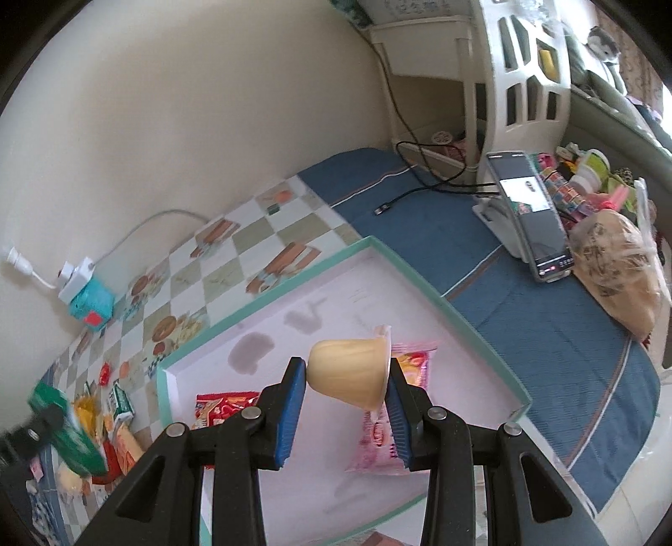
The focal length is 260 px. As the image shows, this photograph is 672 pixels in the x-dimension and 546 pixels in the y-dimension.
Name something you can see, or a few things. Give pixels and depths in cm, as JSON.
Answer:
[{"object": "jelly cup", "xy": [348, 376], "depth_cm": 11.0}]

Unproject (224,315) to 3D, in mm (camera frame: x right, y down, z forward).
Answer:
(-144, 24, 299)

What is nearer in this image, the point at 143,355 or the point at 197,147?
the point at 143,355

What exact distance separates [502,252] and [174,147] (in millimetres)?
535

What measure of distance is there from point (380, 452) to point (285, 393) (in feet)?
0.344

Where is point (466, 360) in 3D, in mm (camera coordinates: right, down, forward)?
(112, 57, 205)

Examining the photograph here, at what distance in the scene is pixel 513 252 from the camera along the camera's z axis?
0.843ft

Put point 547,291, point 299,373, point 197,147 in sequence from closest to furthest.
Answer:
point 299,373
point 547,291
point 197,147

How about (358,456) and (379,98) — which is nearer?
(358,456)

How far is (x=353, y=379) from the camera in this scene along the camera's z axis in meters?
0.110

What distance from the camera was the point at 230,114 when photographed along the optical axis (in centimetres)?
34.4

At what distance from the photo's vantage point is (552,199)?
0.246m

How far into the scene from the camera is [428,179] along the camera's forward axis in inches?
15.05

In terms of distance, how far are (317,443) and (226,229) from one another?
1.226 feet

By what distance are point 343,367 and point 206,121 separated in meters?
0.465

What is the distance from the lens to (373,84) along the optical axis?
16.22 inches

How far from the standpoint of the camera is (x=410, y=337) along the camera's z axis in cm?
23.1

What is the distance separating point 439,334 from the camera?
22.6 centimetres
